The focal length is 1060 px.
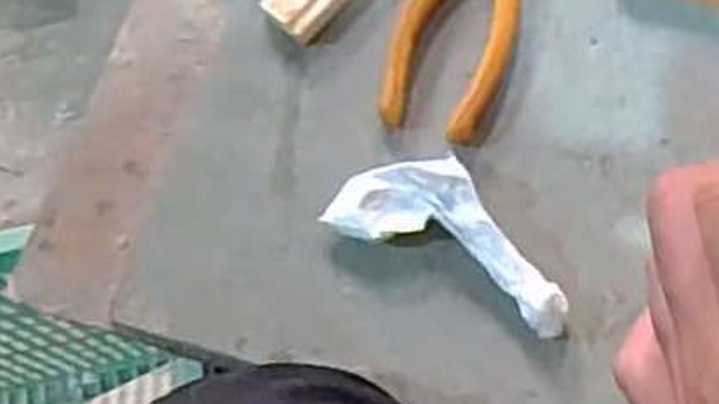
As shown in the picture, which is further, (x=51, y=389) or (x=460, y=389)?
(x=51, y=389)

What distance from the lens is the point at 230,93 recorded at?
0.477m

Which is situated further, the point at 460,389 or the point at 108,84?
the point at 108,84

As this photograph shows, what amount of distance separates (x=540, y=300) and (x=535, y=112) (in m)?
0.088

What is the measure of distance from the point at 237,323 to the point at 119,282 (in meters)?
0.053

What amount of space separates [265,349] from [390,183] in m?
0.084

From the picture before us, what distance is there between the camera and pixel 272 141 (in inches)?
18.26

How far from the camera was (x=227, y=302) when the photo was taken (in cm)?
44.5

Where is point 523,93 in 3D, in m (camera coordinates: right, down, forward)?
(0.071, -0.047, 0.456)

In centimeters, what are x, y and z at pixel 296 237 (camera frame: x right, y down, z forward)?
(-2.6, 1.5, 44.8)

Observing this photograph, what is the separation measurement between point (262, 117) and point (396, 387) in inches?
5.22

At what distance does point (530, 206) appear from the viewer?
438mm

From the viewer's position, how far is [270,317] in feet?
1.448

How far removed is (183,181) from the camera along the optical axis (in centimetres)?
46.7

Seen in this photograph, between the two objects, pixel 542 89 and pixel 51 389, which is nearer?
pixel 542 89

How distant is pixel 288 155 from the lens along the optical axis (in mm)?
461

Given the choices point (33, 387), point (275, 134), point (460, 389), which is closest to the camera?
point (460, 389)

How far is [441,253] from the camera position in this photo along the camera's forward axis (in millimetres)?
434

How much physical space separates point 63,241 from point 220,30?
11.5 centimetres

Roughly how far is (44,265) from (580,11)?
254mm

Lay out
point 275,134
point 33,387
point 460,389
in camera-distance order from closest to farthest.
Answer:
point 460,389 < point 275,134 < point 33,387

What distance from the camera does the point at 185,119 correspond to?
47.7cm

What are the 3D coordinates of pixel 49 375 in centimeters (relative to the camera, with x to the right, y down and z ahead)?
(-25.2, 14.2, 90.7)
